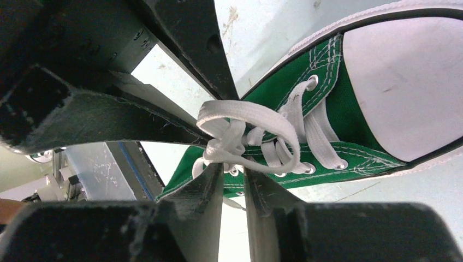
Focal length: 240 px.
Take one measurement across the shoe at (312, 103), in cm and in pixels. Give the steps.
True span ~ 8.7 cm
Edge pixels: (303, 39), (323, 183)
Span in the image = sqrt((323 - 303)**2 + (183 - 39)**2) = 145 px
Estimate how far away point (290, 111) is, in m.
0.13
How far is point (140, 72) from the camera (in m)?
0.32
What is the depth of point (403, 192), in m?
0.15
